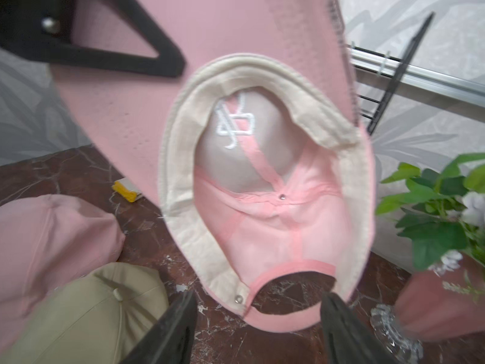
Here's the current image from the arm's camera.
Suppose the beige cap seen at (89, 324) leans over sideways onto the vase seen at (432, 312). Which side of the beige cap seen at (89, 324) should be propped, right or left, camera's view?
right
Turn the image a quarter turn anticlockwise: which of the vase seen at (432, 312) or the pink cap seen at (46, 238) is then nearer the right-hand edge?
the vase
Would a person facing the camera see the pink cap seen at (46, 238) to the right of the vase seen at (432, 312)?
yes
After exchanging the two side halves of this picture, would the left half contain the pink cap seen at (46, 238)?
no
